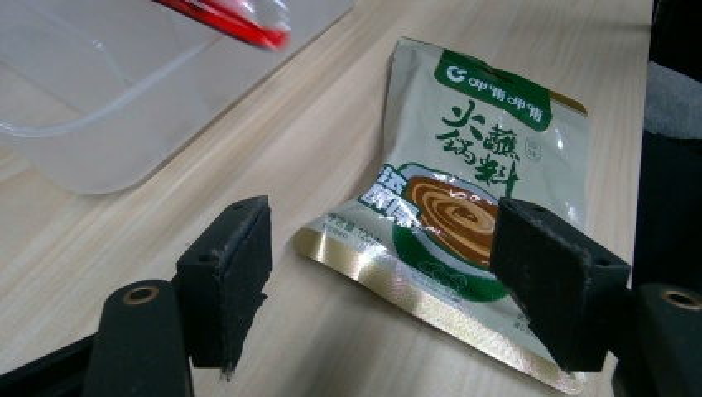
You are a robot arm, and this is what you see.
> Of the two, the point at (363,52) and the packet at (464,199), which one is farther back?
The point at (363,52)
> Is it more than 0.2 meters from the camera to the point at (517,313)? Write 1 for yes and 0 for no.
0
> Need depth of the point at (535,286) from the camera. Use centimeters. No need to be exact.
8 centimeters
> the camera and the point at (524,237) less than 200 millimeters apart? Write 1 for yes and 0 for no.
1
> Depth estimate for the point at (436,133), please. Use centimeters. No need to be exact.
18 centimeters
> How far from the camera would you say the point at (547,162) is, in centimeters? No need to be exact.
19 centimeters
